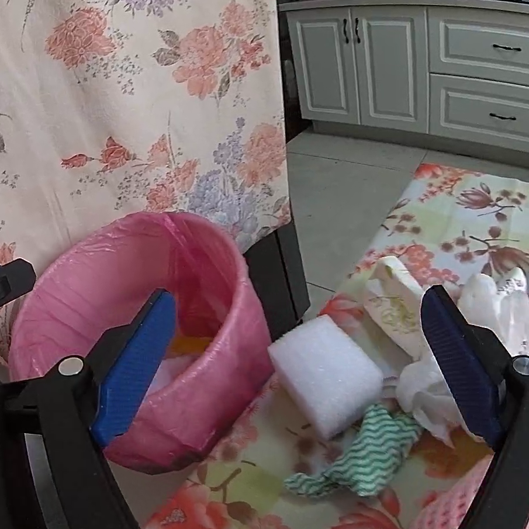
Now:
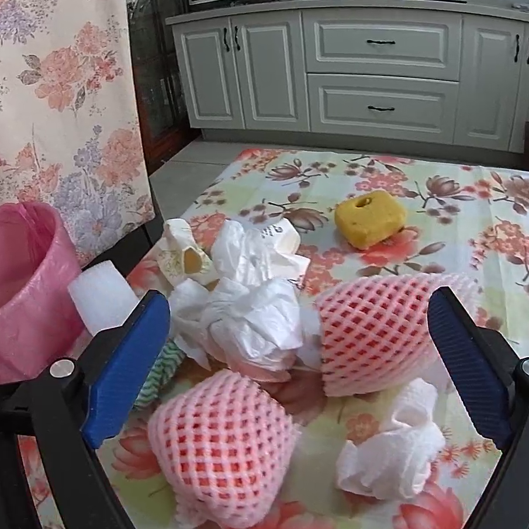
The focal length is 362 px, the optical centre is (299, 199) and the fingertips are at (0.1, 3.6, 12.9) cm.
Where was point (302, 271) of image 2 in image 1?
out of view
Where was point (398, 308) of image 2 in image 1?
out of view
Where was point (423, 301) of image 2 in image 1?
out of view
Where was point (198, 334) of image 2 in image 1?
[447, 410]
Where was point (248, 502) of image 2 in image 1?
out of view
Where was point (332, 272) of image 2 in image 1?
out of view
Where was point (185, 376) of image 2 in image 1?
[416, 452]
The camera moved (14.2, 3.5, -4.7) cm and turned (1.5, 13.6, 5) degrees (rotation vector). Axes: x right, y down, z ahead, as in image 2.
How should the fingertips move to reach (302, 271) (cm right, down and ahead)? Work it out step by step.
In image 1: out of view, so can't triangulate
Depth by eye ~ 32.0 cm
Right of the camera = (x - centre x) * depth / focal length = (302 - 299) * 32.0 / 362 = 0.3 cm
Down from the camera = (y - centre y) * depth / focal length = (271 - 199) * 32.0 / 362 = 6.4 cm
Offset = (right, down, depth) - fingertips = (0.3, 6.4, 32.0) - (0.1, 3.6, 12.9) = (0.2, 2.8, 19.1) cm
If I closed now, would that point be between the fingertips? no
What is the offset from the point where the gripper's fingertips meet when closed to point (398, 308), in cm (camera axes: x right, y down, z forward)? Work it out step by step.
In image 1: out of view, so can't triangulate
Depth by eye ~ 21.8 cm
Right of the camera ~ 6.3 cm
Down from the camera ~ 6.9 cm
Offset = (right, down, depth) - fingertips = (6.3, 6.9, 21.8) - (0.1, 3.6, 12.9) = (6.2, 3.3, 8.9) cm
If I closed now, would that point be between the fingertips? no
